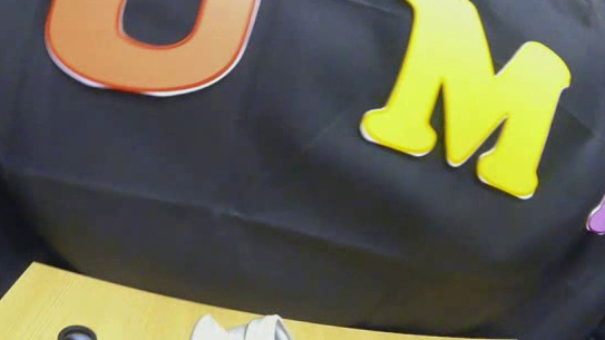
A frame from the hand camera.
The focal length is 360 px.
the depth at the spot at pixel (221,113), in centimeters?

around 42.4 cm

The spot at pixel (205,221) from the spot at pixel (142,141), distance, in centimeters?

around 14.8 cm

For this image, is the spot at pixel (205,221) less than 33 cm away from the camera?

no

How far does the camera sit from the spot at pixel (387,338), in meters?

around 0.564 m

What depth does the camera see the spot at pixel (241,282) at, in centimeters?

around 49.8 cm

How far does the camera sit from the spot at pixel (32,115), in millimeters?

around 362 mm

